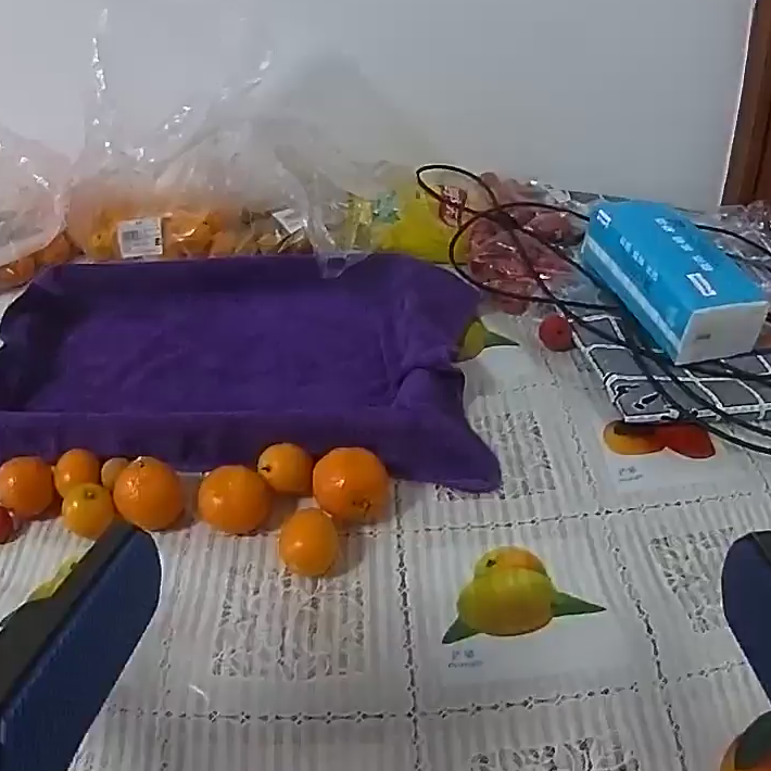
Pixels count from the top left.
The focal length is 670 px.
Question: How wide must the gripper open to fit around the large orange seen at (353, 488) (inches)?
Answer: Roughly 1.7 inches.

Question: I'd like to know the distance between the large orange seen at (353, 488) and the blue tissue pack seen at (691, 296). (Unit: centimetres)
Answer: Roughly 27.8 centimetres.

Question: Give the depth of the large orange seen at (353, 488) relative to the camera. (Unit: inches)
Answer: Roughly 14.2 inches.

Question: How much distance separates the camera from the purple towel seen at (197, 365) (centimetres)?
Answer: Roughly 48.7 centimetres.

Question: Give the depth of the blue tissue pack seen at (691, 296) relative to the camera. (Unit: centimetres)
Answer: Roughly 46.6 centimetres.

